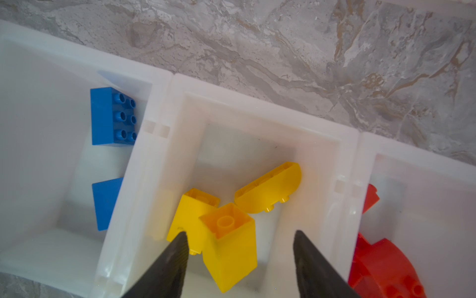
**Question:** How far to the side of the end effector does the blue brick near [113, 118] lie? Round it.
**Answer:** 11 centimetres to the left or so.

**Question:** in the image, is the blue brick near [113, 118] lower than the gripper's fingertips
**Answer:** No.

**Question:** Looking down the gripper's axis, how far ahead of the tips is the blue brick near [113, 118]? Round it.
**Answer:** 8 centimetres forward.

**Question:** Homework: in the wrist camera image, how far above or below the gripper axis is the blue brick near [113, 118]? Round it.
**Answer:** It's 4 centimetres up.

